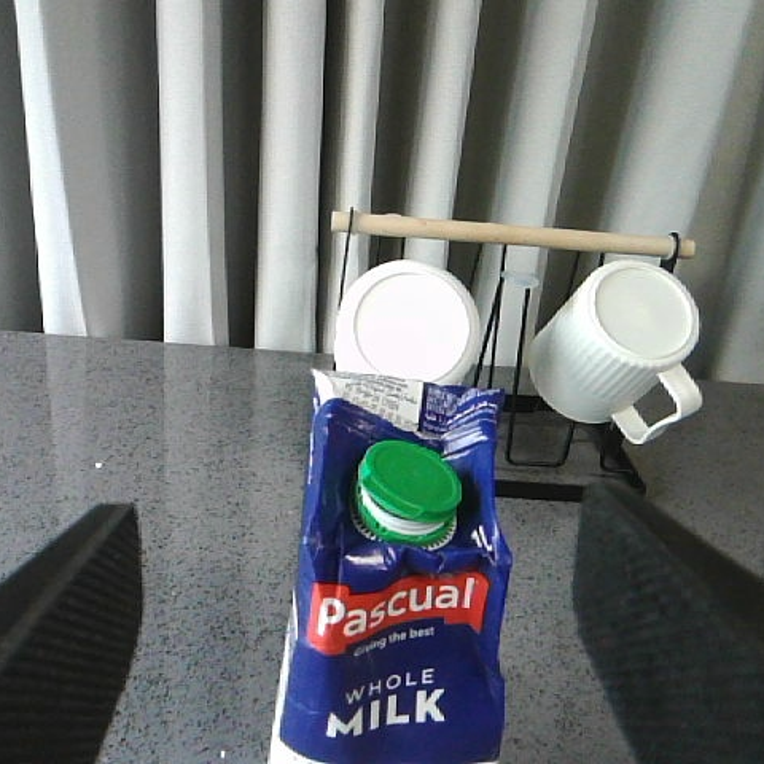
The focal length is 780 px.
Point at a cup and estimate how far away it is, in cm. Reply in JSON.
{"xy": [621, 335], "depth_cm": 46.4}
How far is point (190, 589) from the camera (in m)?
0.44
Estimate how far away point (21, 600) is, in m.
0.08
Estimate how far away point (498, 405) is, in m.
0.25
